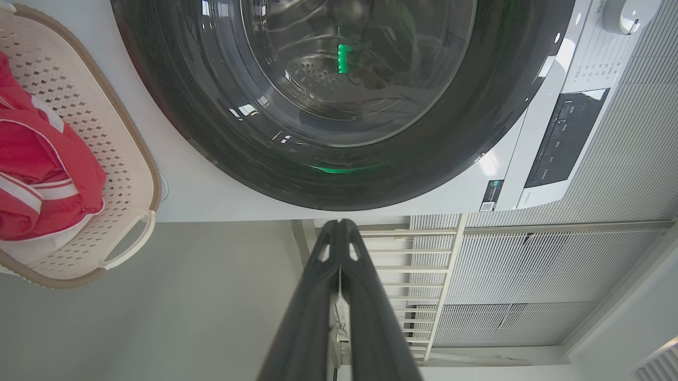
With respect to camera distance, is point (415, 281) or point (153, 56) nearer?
point (153, 56)

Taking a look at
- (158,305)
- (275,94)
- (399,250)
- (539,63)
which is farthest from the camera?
(399,250)

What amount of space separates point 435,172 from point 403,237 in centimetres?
114.0

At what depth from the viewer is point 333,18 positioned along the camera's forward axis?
0.305m

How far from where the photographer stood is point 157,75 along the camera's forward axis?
0.286 meters

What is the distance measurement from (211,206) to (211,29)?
27.6cm

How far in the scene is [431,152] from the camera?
32.6 centimetres

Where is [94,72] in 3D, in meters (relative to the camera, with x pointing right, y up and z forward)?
(-0.308, 0.140, 0.306)

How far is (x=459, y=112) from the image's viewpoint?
0.302 m

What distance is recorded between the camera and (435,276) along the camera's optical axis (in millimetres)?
1515

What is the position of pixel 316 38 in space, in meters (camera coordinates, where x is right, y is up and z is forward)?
(-0.029, 0.182, 0.320)

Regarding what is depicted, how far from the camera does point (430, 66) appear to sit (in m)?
0.297

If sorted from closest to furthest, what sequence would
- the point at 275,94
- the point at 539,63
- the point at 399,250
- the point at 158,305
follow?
the point at 539,63
the point at 275,94
the point at 158,305
the point at 399,250

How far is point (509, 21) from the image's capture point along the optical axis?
0.812 ft

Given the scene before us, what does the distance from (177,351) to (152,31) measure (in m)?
0.645

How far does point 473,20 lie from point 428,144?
13.8 cm

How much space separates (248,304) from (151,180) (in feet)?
2.285

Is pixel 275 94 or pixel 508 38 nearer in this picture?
pixel 508 38

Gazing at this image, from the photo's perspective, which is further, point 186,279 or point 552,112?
point 186,279

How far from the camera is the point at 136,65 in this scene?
0.289m

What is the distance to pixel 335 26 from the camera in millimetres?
309

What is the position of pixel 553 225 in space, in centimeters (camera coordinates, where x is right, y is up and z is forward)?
(107.7, -21.2, 126.7)

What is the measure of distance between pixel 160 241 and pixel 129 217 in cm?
22.1
